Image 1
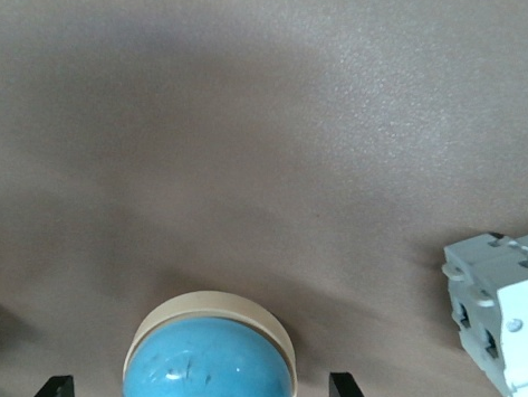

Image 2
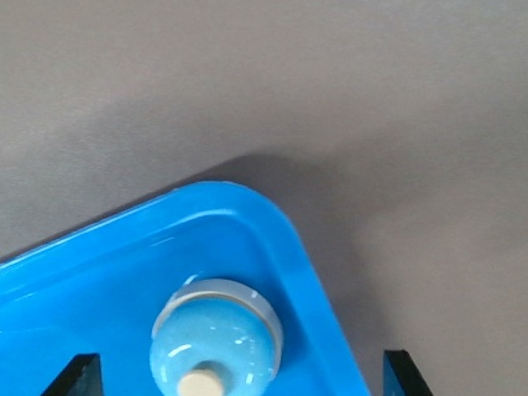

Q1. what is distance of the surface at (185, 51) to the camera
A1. Roughly 211 millimeters

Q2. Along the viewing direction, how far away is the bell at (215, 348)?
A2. Roughly 212 millimeters

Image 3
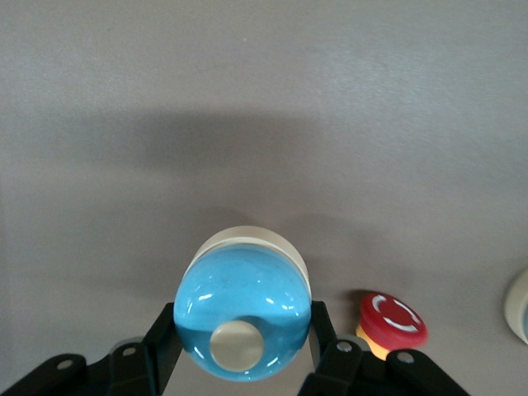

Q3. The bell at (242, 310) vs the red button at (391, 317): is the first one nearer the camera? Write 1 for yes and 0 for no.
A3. 1

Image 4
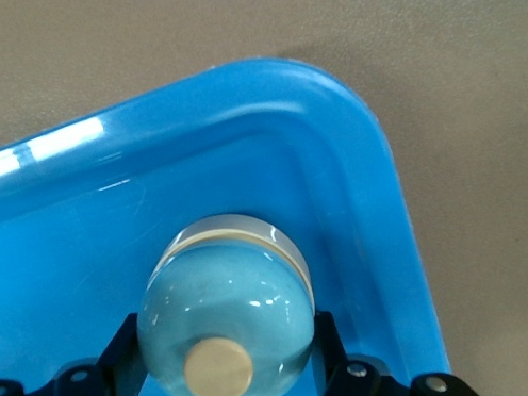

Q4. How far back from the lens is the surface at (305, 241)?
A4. Roughly 152 millimeters

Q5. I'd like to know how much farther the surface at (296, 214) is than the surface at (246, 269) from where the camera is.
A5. Roughly 22 millimeters

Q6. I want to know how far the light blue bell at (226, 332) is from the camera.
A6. Roughly 121 millimeters

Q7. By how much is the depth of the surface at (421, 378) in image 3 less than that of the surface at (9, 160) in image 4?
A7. 22 millimeters

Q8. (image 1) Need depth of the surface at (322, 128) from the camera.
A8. Roughly 141 millimeters

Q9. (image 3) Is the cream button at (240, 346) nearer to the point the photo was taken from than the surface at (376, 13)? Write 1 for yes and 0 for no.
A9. 1

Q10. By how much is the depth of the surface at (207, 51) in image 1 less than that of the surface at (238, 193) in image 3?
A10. 57 millimeters

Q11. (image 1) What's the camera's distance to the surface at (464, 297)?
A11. Roughly 142 millimeters

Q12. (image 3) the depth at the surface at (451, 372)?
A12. Roughly 209 millimeters

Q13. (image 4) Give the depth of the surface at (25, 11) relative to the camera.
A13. Roughly 135 millimeters

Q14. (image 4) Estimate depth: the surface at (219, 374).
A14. Roughly 119 millimeters

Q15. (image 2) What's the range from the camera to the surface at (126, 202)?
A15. Roughly 236 millimeters

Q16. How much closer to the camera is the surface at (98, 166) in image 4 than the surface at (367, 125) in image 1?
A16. 20 millimeters

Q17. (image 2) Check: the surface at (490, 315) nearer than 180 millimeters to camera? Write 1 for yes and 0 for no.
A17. 0

